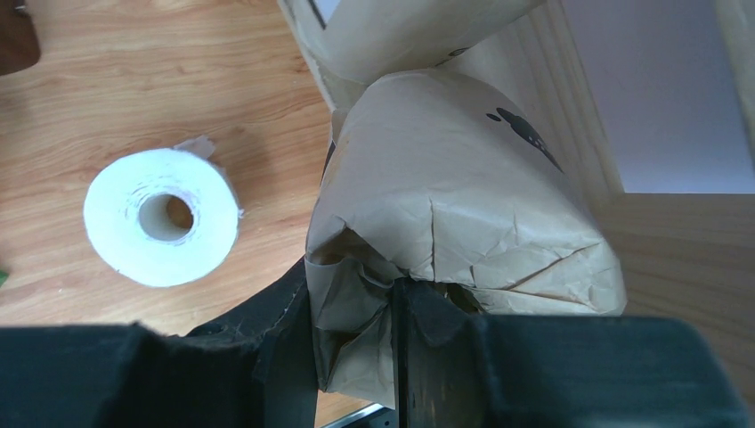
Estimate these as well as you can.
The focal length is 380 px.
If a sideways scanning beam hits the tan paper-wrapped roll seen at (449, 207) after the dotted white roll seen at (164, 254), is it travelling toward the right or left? right
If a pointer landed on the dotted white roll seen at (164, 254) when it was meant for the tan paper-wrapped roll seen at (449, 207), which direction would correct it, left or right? right
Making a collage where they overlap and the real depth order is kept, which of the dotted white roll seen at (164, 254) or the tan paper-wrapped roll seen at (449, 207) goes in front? the tan paper-wrapped roll
